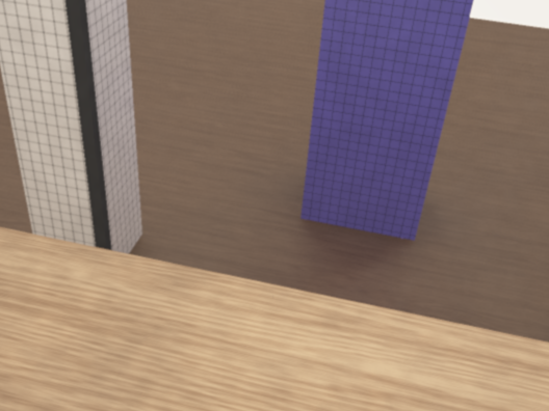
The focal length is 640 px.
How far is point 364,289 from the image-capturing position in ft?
6.829

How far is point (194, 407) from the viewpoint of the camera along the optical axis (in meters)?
0.602

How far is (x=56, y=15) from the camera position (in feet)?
4.924

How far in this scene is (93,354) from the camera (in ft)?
2.120
